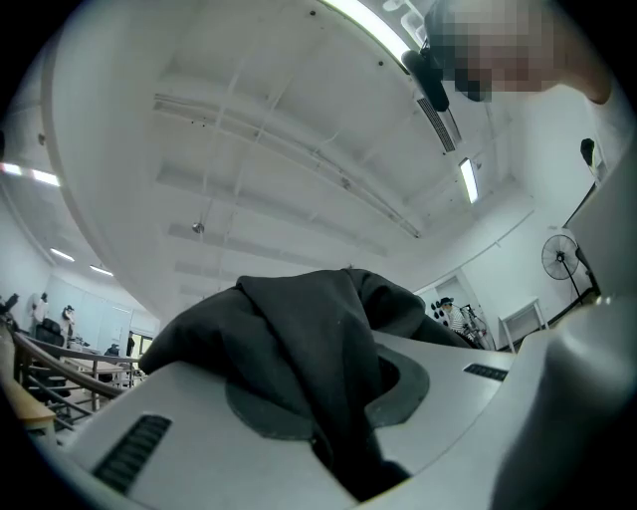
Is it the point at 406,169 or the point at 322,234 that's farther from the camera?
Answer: the point at 322,234
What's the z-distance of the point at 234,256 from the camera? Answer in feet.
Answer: 11 feet, roughly.
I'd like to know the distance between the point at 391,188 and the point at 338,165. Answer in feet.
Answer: 4 feet
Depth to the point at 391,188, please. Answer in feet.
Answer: It's 8 feet away.
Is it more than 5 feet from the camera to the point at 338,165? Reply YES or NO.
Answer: YES.
